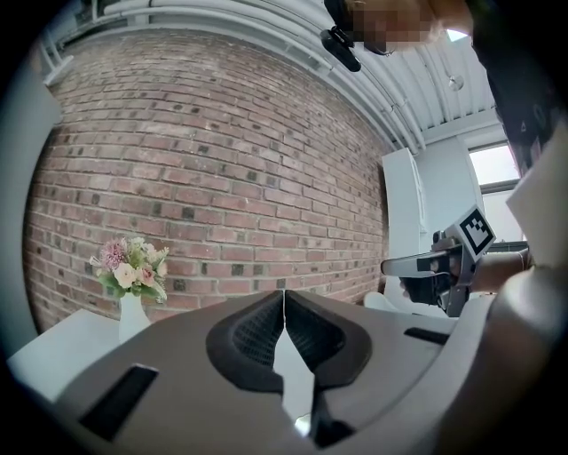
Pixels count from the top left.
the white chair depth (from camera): 75.3 centimeters
